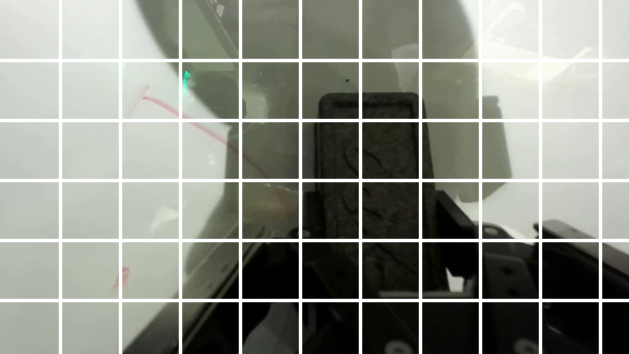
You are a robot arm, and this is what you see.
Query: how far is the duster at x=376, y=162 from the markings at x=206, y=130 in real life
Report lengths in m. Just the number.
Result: 0.09
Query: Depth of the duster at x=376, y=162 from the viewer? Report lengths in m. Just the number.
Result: 0.17
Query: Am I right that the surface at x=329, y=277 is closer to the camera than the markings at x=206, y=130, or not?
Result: Yes.
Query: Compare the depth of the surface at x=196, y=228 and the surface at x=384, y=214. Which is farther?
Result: surface at x=196, y=228
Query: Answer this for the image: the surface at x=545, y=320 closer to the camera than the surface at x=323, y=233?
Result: Yes.
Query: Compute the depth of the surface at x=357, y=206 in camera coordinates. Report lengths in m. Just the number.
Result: 0.16
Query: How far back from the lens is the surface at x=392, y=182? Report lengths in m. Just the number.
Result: 0.16
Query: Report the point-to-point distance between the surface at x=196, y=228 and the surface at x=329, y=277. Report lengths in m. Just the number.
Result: 0.11
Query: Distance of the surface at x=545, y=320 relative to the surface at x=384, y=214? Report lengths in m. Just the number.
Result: 0.08
